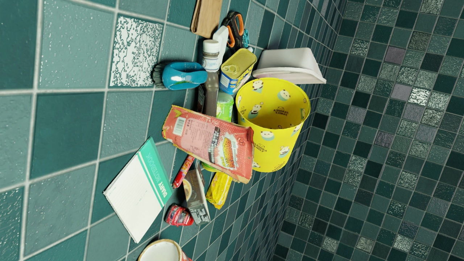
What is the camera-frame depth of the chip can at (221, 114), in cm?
89.8
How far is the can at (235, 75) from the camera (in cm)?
87.7
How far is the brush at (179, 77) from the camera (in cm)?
66.5
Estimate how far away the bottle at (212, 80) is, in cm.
76.5
